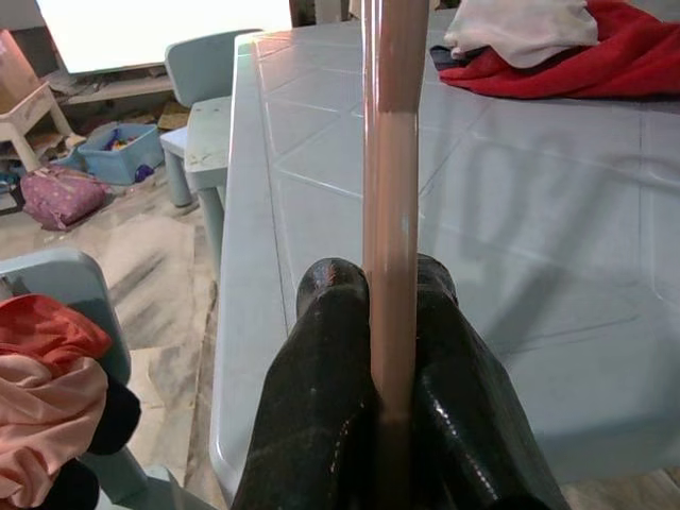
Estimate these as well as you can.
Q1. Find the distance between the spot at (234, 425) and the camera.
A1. The spot at (234, 425) sits about 13.9 centimetres away.

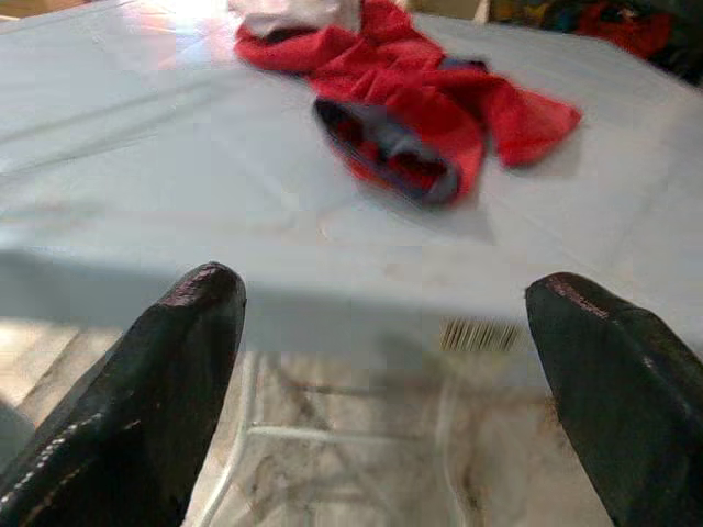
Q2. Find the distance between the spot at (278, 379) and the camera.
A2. The spot at (278, 379) sits about 103.4 centimetres away.

